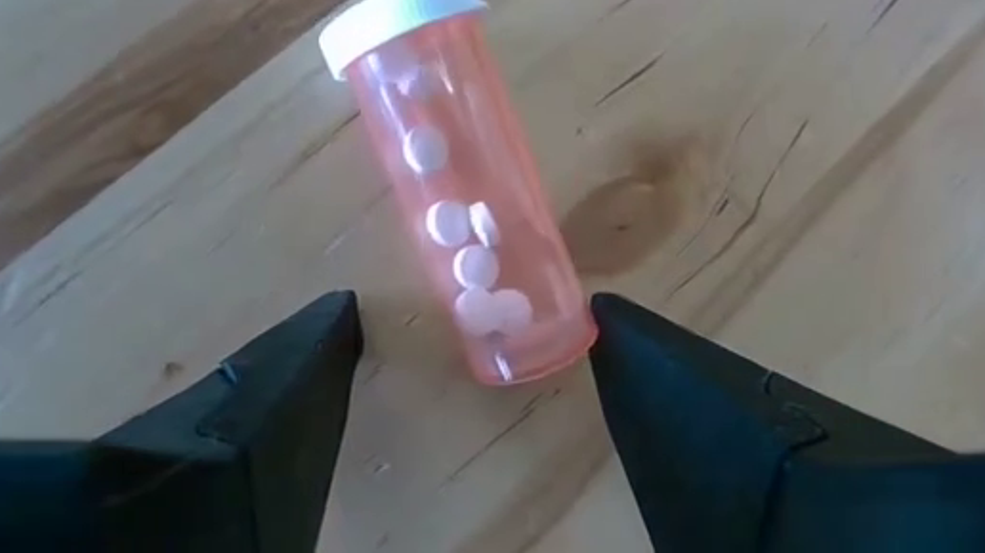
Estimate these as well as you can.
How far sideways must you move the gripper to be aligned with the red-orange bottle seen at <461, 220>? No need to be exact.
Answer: 5 mm to the left.
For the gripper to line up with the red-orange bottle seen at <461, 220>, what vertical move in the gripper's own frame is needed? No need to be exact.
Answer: 22 mm up.
